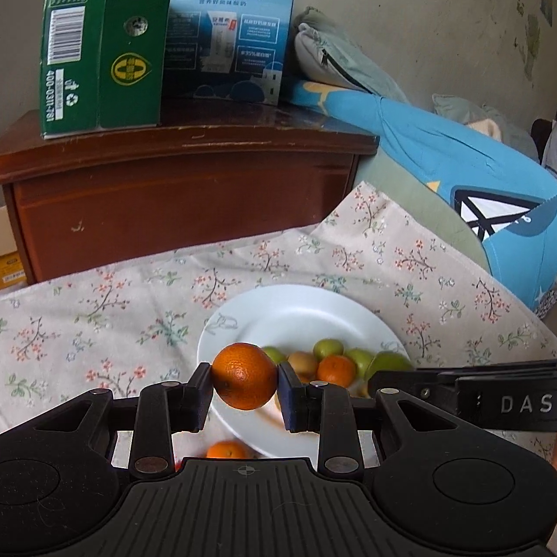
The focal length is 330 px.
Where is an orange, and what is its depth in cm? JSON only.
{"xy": [245, 376], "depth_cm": 13.8}
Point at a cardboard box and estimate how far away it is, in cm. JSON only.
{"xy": [102, 48], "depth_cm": 19.9}
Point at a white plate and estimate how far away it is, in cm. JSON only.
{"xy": [288, 318], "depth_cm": 33.5}
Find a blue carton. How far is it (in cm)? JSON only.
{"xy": [225, 45], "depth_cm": 43.1}
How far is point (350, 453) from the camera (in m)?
0.065
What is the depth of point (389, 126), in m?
0.380
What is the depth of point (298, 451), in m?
0.217
